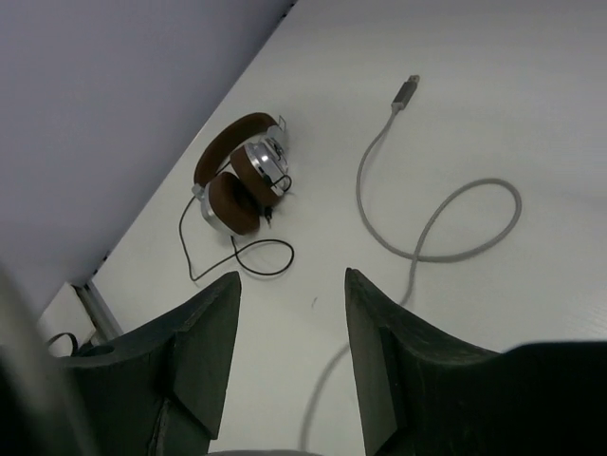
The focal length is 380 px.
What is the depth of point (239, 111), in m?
0.639
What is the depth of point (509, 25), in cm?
40.5
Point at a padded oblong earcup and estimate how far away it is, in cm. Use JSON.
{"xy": [230, 199], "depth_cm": 43.3}
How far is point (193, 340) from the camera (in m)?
0.087
